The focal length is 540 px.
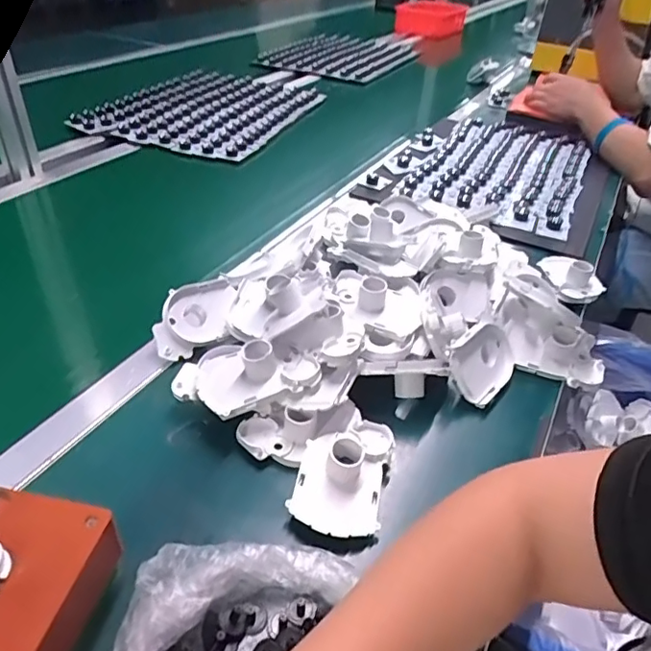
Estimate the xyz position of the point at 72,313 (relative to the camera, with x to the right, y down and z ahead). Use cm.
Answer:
(-47.1, -2.2, 100.8)

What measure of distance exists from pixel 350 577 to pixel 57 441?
0.31m

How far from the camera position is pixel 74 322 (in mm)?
1018

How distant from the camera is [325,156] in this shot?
1.27 metres

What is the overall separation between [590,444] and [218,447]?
58.9cm

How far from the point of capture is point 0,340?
3.221 ft

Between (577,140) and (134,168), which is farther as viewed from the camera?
(577,140)

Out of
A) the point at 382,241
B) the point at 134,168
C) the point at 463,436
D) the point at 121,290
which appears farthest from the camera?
the point at 121,290

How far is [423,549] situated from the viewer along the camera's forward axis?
29.4 centimetres

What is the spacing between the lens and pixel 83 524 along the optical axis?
1.061 feet

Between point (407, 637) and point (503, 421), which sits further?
point (503, 421)

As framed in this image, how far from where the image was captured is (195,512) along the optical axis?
1.382 ft

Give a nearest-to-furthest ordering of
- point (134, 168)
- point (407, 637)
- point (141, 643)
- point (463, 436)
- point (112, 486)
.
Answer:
point (407, 637) < point (141, 643) < point (112, 486) < point (463, 436) < point (134, 168)

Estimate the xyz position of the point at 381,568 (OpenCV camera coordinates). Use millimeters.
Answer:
(30, 131, 292)

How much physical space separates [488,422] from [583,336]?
0.13 meters

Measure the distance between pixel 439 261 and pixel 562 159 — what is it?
528 millimetres

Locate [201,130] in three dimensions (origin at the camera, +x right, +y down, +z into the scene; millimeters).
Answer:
(-225, -353, 980)

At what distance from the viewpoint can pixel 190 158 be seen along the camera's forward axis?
0.94 m

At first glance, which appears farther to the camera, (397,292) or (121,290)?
(121,290)

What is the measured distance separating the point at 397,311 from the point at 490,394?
0.12 metres

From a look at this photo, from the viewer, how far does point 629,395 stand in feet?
2.73

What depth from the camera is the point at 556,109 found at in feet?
3.62
